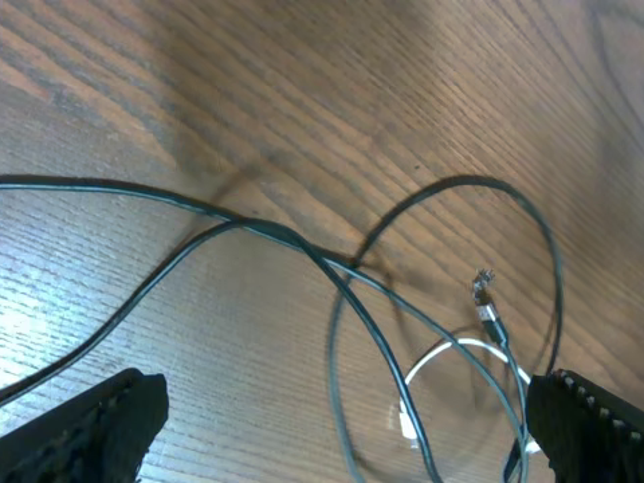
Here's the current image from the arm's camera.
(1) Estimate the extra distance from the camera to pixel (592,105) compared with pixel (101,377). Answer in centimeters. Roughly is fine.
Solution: Pixel (592,105) is farther from the camera than pixel (101,377) by 9 cm.
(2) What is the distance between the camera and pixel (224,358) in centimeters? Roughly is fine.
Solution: Pixel (224,358) appears at a camera distance of 26 cm.
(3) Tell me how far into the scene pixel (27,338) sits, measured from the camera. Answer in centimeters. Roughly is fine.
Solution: The scene depth at pixel (27,338) is 22 cm.
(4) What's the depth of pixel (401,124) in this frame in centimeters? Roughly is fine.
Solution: Pixel (401,124) appears at a camera distance of 27 cm.
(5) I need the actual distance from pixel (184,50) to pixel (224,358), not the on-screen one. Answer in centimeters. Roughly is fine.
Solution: The straight-line distance between pixel (184,50) and pixel (224,358) is 17 cm.
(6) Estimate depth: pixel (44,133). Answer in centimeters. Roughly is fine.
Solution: The depth of pixel (44,133) is 21 cm.
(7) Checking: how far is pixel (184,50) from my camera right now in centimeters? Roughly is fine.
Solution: The camera is separated from pixel (184,50) by 22 cm.
